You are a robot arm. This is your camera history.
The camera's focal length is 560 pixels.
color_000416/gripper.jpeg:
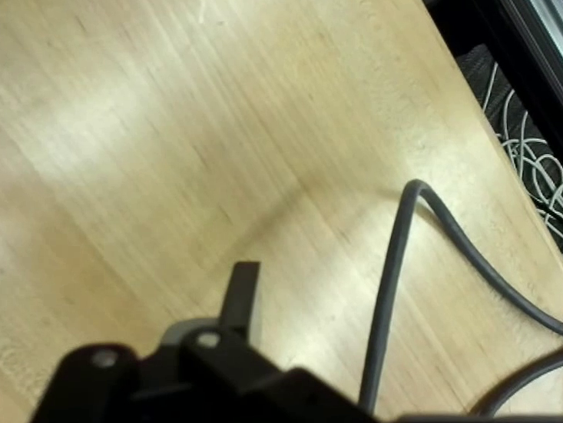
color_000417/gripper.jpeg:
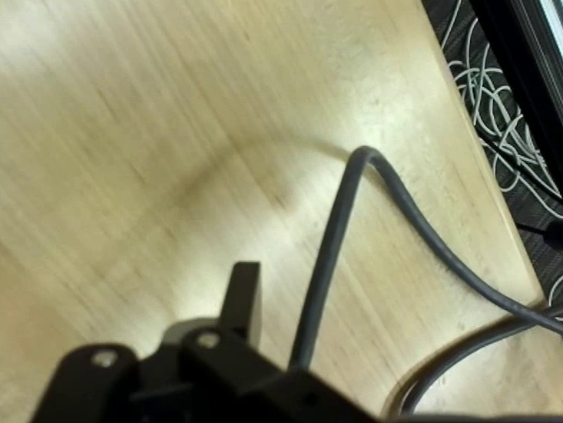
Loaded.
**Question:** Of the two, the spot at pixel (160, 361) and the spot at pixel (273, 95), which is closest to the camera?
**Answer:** spot at pixel (160, 361)

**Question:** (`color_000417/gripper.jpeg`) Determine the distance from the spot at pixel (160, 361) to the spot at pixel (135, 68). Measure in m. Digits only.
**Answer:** 0.116

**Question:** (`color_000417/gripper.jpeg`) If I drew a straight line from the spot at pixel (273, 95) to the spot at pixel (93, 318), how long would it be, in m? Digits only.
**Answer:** 0.105

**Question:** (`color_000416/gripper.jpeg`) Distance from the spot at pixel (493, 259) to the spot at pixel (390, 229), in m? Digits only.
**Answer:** 0.060

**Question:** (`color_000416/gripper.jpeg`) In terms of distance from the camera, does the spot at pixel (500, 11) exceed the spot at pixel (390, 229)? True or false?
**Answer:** true

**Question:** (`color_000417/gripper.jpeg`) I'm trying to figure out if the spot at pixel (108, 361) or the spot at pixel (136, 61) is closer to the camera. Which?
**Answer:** spot at pixel (108, 361)

